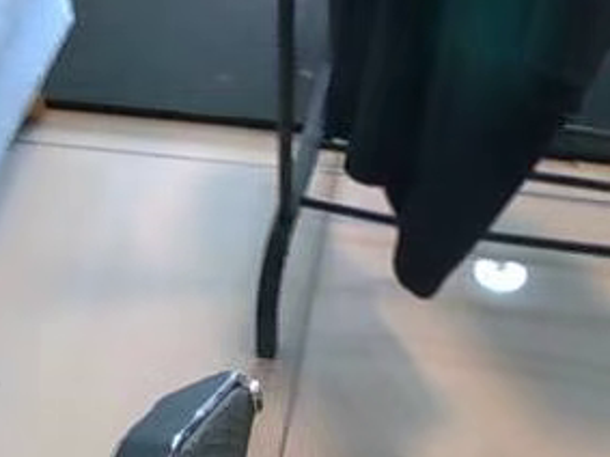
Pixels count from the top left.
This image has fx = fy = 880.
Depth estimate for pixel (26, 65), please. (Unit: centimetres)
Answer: 105 cm
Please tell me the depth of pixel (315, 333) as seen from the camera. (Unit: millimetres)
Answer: 1064 mm
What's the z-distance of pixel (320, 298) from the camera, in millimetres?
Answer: 1100 mm
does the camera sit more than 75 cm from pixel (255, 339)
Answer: yes
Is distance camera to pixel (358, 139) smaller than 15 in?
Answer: no
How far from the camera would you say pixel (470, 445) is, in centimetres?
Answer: 93 cm
